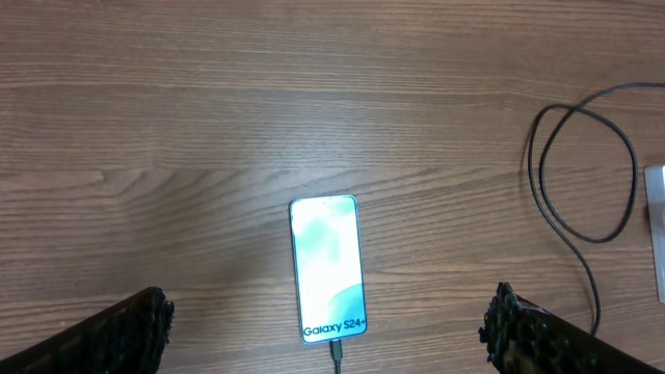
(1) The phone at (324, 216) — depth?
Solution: 37.8 centimeters
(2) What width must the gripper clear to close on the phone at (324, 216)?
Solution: 7.4 centimeters
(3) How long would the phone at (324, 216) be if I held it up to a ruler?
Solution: 15.6 centimeters
